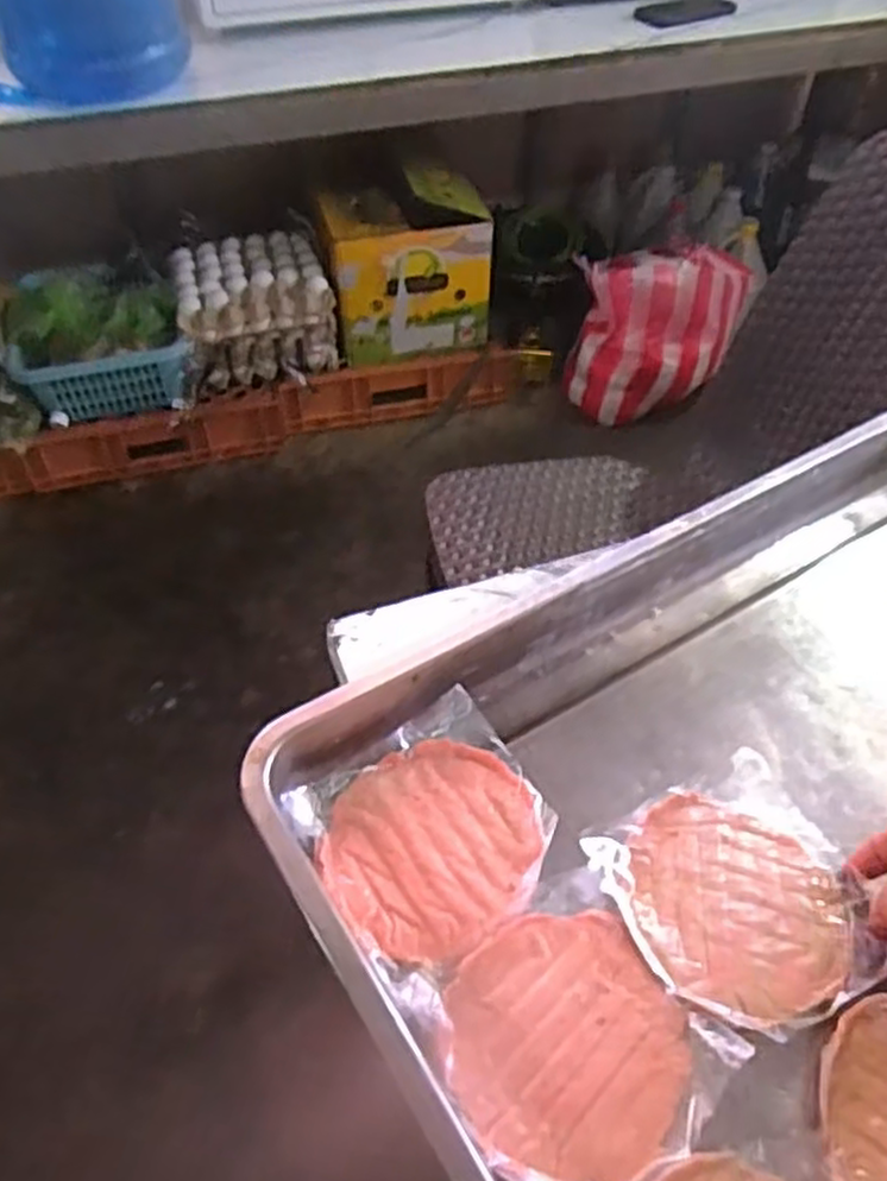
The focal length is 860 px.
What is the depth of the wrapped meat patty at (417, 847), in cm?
43.7
